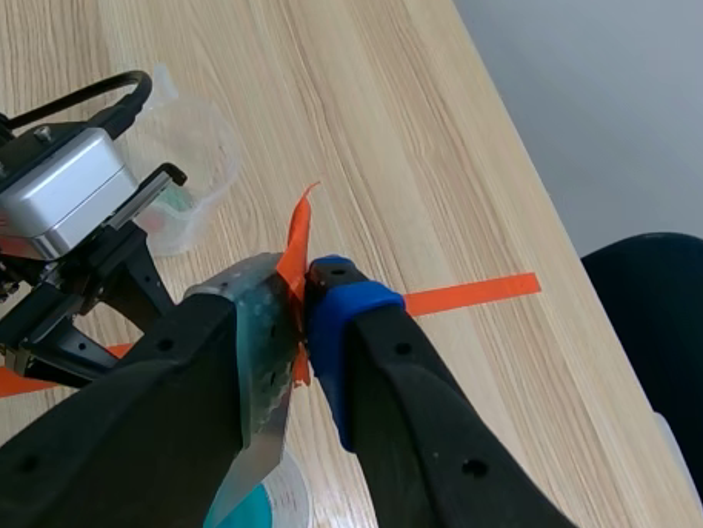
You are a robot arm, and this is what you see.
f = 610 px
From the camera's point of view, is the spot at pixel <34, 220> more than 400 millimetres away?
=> no
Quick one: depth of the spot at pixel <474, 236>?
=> approximately 559 millimetres
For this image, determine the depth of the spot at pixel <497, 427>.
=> approximately 478 millimetres
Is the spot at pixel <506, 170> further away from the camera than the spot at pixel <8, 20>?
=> yes
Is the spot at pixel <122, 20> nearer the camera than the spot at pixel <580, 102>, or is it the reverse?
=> the spot at pixel <122, 20>
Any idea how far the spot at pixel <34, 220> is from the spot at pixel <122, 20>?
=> approximately 376 millimetres
